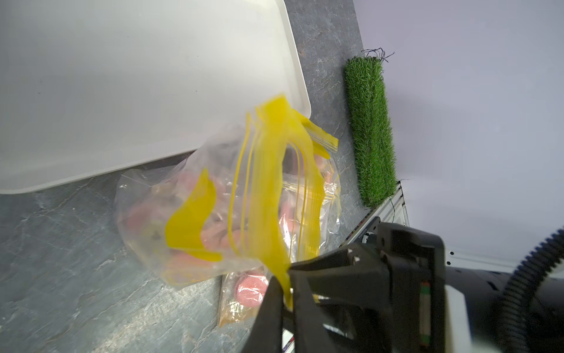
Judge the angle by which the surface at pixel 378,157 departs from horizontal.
Approx. 5°.

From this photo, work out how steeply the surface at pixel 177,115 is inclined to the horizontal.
Approx. 1°.

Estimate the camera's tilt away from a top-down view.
Approx. 40°.

